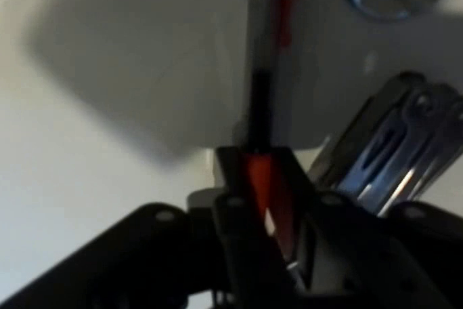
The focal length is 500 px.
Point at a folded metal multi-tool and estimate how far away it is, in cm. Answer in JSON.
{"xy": [399, 139], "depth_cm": 15.8}
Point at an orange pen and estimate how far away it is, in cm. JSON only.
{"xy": [263, 17], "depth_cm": 15.2}
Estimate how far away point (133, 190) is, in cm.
18.8
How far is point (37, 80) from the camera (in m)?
0.168
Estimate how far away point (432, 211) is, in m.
0.120
